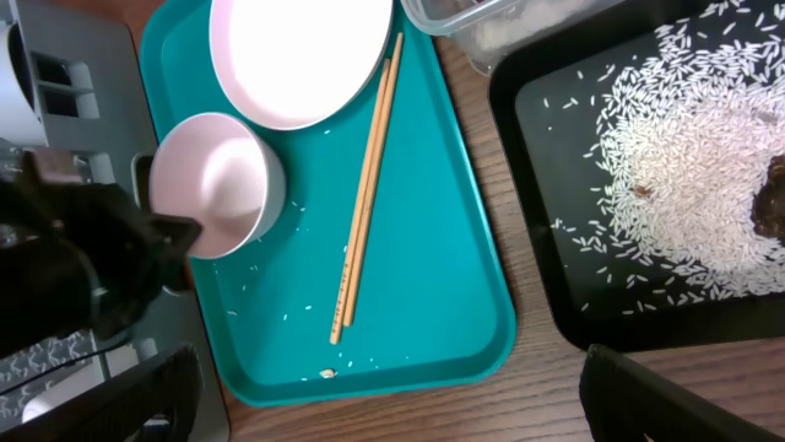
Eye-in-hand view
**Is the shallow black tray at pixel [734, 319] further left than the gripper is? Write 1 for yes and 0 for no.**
0

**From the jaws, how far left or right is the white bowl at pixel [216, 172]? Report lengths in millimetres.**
169 millimetres to the left

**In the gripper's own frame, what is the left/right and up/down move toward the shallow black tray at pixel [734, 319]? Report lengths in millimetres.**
196 millimetres to the right, 74 millimetres down

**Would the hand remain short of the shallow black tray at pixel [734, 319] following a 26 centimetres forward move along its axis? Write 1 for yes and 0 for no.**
0

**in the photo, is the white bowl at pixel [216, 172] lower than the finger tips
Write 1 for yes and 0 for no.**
0

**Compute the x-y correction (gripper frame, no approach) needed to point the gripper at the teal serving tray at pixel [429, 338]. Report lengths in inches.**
1.2 inches to the right, 5.7 inches down

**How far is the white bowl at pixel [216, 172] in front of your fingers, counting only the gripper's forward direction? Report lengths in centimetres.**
About 29.4 centimetres

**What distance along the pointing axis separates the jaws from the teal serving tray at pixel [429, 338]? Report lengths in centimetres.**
About 17.5 centimetres

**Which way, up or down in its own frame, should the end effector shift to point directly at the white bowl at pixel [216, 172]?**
Down

